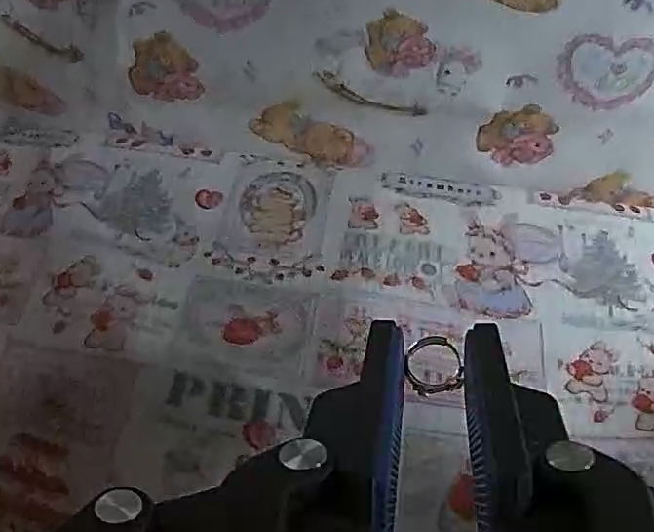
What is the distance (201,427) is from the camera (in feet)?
0.533

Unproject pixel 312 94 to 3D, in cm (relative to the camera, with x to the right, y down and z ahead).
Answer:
(-0.6, -5.9, 20.2)

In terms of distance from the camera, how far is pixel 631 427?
16.6 centimetres

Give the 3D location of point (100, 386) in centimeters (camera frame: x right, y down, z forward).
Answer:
(-6.8, 3.7, 16.9)

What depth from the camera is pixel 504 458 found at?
79mm

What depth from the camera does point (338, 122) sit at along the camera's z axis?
0.693 feet

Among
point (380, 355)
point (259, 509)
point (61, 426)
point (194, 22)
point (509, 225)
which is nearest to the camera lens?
point (259, 509)

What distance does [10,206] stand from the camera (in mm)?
213

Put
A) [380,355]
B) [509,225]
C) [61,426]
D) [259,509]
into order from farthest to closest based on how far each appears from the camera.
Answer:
1. [509,225]
2. [61,426]
3. [380,355]
4. [259,509]

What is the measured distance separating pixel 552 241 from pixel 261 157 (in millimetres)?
114

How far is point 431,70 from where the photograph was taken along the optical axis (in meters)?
0.186

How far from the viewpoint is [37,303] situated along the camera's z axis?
0.187 meters

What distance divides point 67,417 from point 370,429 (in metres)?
0.117

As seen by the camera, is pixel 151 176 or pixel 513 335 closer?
pixel 513 335

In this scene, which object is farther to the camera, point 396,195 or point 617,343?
point 396,195

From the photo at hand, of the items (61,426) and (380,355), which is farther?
(61,426)

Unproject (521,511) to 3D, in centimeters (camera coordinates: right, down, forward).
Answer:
(2.4, 3.3, 7.1)

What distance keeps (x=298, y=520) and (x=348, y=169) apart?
168mm

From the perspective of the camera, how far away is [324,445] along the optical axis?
0.086m

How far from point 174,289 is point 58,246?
0.050 meters

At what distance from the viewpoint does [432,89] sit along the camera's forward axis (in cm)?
19.3

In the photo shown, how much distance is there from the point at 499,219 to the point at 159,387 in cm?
13.1

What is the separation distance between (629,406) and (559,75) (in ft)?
0.366
